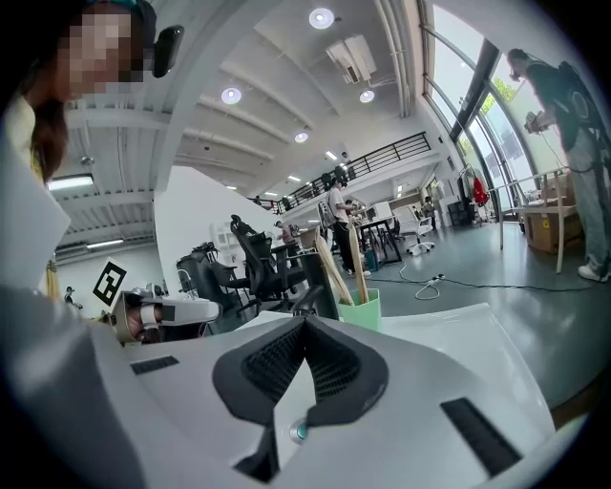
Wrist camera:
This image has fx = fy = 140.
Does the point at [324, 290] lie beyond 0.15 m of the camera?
Yes
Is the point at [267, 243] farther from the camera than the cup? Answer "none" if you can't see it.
Yes
